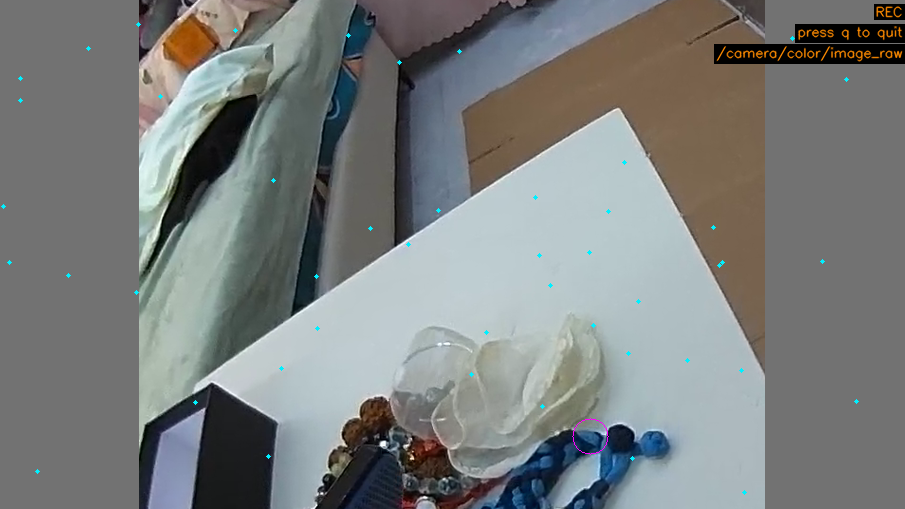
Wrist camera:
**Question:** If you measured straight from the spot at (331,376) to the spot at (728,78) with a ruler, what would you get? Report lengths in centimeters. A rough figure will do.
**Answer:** 90 cm

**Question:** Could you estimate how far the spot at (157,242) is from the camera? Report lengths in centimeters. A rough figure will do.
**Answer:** 83 cm

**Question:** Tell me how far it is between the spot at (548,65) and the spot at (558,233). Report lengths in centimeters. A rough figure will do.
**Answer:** 112 cm

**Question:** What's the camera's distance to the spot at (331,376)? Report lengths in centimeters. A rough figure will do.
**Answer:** 37 cm

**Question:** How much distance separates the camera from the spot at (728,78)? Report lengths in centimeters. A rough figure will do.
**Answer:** 94 cm

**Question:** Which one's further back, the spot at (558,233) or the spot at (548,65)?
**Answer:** the spot at (548,65)

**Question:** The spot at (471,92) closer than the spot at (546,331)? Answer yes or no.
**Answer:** no

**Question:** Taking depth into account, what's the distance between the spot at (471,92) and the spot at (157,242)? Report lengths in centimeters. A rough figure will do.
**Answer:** 91 cm

